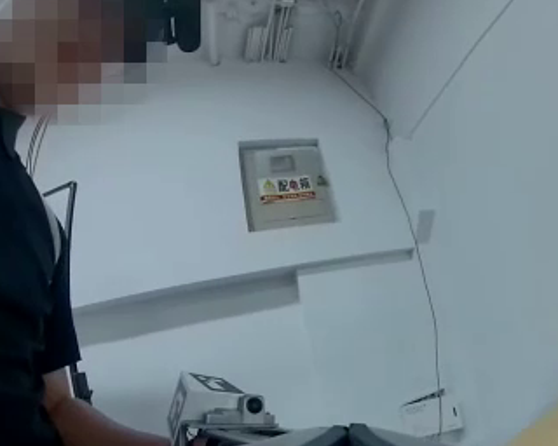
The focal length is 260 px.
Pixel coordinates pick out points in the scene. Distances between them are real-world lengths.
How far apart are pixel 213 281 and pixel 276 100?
1.19 meters

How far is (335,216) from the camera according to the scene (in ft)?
4.59

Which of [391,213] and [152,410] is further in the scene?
[391,213]

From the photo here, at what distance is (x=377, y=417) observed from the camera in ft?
3.08

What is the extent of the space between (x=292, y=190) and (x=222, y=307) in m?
0.70

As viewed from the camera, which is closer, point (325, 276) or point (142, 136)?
point (325, 276)

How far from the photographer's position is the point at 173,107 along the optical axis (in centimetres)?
166.9

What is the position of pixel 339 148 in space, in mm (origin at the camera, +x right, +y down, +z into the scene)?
(338, -448, 1574)

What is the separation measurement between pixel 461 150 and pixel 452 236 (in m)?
0.42

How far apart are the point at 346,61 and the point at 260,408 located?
89.19 inches

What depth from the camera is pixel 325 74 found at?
1900mm

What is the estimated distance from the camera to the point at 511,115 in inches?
30.88

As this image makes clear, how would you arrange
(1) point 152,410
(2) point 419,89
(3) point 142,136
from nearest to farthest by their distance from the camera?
1. (1) point 152,410
2. (2) point 419,89
3. (3) point 142,136

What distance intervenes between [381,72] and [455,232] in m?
1.23

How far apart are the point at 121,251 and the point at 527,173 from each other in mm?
1758

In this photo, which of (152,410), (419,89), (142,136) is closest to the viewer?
(152,410)

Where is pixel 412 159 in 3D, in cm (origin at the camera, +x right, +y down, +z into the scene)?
(74.4, -40.4, 143.2)

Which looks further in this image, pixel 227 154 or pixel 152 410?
pixel 227 154

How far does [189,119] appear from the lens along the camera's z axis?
1.62 metres

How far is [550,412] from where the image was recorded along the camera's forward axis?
31.7 cm

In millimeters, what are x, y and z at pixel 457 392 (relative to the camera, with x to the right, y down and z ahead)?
(886, 839, 933)

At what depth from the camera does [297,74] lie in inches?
73.68

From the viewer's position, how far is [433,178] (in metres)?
1.26
